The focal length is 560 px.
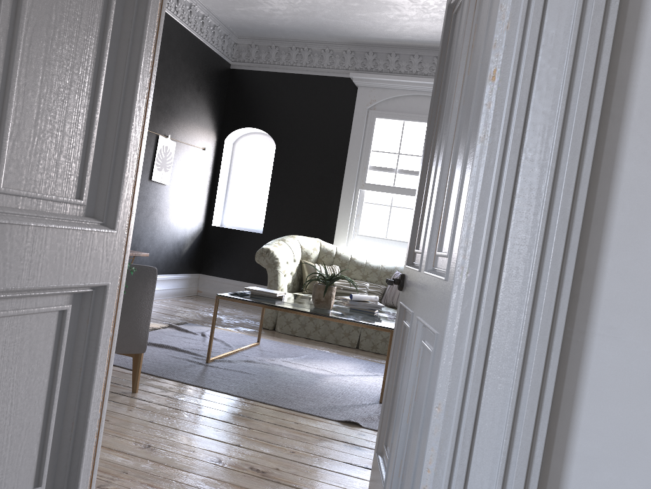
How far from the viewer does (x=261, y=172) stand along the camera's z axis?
872cm

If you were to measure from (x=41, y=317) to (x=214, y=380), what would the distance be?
2607mm

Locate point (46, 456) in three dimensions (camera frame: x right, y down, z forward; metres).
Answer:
(-0.81, 0.59, 1.65)

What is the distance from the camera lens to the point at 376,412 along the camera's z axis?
388 centimetres

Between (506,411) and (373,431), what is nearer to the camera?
(506,411)

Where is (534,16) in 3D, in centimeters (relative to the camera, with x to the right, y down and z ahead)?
(31, -35, 82)

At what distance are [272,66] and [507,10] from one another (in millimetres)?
7911

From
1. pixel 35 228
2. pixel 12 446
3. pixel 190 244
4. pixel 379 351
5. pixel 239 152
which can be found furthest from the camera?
pixel 239 152

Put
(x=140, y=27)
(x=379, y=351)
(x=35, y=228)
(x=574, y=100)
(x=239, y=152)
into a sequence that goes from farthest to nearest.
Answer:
1. (x=239, y=152)
2. (x=379, y=351)
3. (x=140, y=27)
4. (x=35, y=228)
5. (x=574, y=100)

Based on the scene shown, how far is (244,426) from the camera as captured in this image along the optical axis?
323 centimetres

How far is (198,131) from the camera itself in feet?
25.9

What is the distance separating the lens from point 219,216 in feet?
28.7

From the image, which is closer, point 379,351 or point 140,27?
point 140,27

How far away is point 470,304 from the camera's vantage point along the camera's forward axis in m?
0.85

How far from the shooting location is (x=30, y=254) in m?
1.42

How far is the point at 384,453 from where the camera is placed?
2.45 meters

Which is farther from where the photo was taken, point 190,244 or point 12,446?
point 190,244

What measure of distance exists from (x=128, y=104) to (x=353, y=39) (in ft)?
21.6

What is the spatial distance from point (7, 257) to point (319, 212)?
6816 millimetres

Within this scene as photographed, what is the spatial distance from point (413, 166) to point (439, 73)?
5.25 m

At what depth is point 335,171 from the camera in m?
8.05

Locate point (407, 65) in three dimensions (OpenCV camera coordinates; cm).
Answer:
(113, -262, 776)

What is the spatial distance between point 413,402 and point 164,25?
6.25 metres
